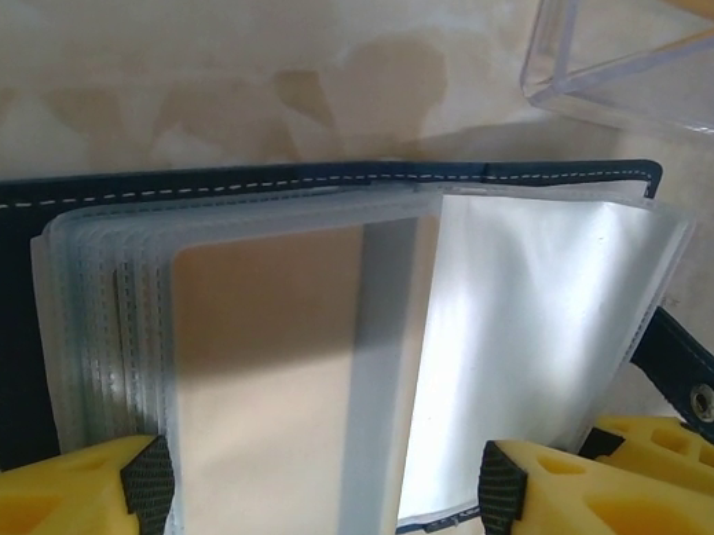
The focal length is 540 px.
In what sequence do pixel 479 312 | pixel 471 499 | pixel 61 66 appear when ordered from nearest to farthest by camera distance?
pixel 61 66 → pixel 479 312 → pixel 471 499

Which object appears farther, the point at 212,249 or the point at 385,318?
the point at 385,318

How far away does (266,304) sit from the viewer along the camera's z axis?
0.293 feet

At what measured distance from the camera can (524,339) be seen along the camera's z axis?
0.136 meters

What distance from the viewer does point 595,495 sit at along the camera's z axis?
72mm

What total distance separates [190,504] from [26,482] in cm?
3.2

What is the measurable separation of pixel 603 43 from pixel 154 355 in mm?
129

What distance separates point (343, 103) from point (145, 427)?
0.222 feet

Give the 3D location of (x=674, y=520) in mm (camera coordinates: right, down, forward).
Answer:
(39, 31, 69)

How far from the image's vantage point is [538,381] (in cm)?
14.4

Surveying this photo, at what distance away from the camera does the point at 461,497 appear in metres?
0.154

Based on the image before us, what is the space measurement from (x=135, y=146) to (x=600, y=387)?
0.432 ft

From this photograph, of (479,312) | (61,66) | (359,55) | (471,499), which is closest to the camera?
(61,66)

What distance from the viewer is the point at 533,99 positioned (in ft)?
0.431

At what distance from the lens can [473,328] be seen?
128 mm

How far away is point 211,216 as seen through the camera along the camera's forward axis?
8.4cm

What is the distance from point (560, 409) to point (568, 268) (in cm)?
4.4

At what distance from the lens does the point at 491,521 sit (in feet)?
0.296

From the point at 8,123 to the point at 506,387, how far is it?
121mm

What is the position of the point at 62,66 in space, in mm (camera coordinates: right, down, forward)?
(-42, -29, 74)

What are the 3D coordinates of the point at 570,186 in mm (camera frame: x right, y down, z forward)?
(57, -22, 150)

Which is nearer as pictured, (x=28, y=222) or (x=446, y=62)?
(x=28, y=222)

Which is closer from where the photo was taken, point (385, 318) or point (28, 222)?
point (28, 222)
